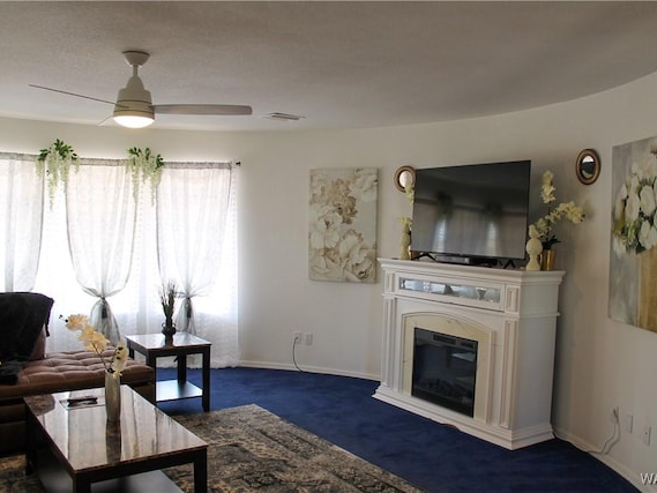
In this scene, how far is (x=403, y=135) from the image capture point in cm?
543

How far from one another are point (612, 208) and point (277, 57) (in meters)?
2.29

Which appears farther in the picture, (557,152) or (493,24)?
(557,152)

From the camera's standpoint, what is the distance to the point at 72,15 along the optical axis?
270 centimetres

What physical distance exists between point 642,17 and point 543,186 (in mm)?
1746

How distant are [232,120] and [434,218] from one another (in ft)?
6.76

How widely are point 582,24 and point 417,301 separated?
2.58 metres

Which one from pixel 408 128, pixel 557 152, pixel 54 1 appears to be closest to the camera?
pixel 54 1

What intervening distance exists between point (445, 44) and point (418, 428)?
2.70 meters

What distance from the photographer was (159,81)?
3894mm

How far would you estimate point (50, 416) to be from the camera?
312 cm

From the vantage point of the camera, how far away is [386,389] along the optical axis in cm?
498

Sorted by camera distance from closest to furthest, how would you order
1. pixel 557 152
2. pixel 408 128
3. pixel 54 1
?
pixel 54 1
pixel 557 152
pixel 408 128

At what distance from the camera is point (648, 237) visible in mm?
3278

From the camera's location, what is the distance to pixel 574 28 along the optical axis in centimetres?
269

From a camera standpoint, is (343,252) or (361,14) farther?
(343,252)

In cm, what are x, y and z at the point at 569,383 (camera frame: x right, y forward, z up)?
(170, 411, -97)

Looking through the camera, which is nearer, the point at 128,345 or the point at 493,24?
the point at 493,24

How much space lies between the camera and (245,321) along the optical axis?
617 cm

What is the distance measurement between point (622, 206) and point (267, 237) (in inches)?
138

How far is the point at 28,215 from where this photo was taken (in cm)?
545

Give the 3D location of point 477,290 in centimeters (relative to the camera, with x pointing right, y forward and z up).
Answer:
(109, 427, -32)

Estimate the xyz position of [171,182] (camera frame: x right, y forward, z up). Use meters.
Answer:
(-1.59, 5.95, 0.64)
